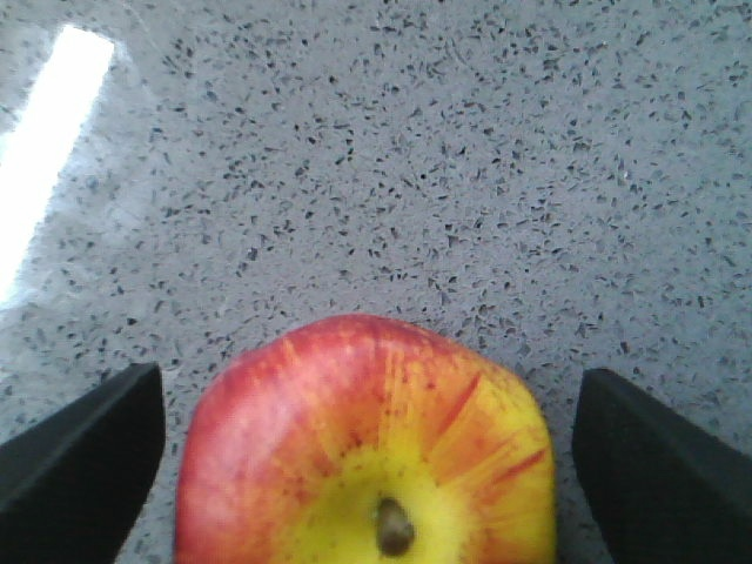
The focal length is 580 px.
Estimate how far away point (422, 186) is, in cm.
17.4
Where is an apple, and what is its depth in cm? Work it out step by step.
Location: (361, 440)
Opposite edges: (187, 438), (549, 438)
Apparent span = 549 − 187 = 362 px
Physical span ≈ 6.9 cm
Distance from the camera = focal length × physical span / apparent span = 580 × 6.9 / 362 = 11.1 cm
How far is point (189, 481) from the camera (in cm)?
10.2
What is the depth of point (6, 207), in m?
0.161
